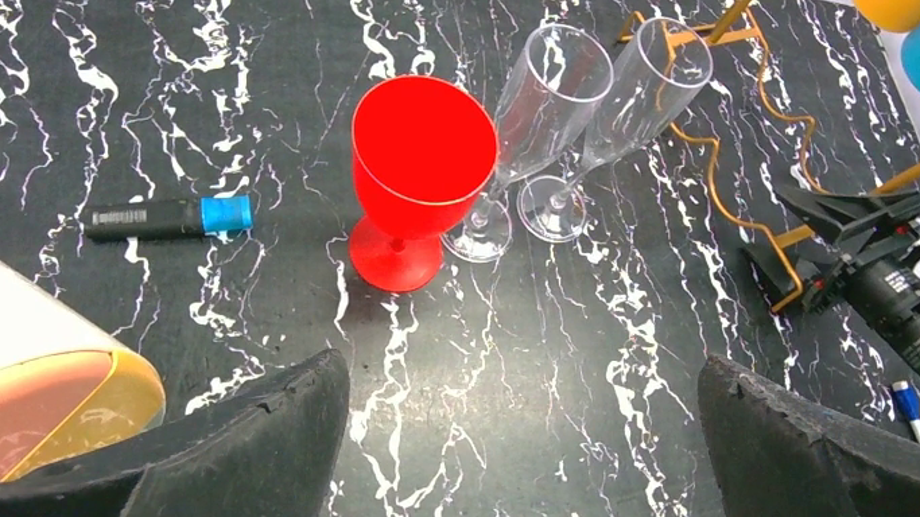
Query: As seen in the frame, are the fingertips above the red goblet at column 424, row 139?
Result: no
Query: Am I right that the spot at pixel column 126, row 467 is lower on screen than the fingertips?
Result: yes
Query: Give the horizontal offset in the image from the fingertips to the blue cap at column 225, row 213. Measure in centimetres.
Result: 22.1 to the left
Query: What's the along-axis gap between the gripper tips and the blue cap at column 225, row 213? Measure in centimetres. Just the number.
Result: 23.5
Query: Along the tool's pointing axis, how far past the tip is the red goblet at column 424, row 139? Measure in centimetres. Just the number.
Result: 23.8
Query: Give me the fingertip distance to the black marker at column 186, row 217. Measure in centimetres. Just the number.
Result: 36.9
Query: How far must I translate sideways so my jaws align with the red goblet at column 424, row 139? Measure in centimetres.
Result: 6.6 to the left
